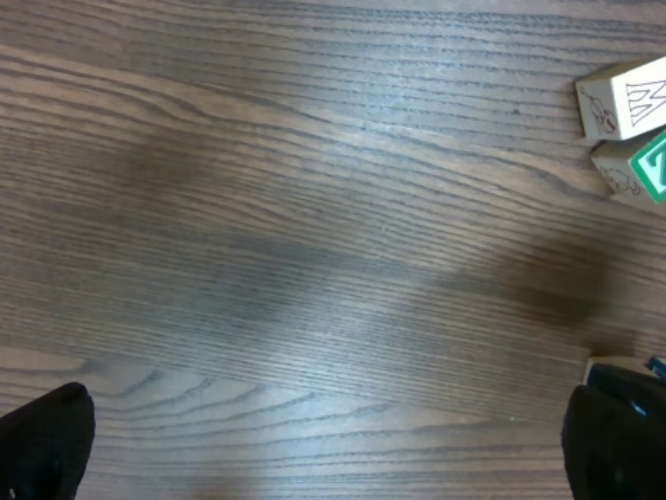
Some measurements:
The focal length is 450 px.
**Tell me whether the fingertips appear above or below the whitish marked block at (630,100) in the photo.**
below

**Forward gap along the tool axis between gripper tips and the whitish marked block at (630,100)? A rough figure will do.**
6 inches

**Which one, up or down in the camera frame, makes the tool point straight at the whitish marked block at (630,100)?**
up

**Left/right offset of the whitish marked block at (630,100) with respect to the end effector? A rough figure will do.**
right 6 inches

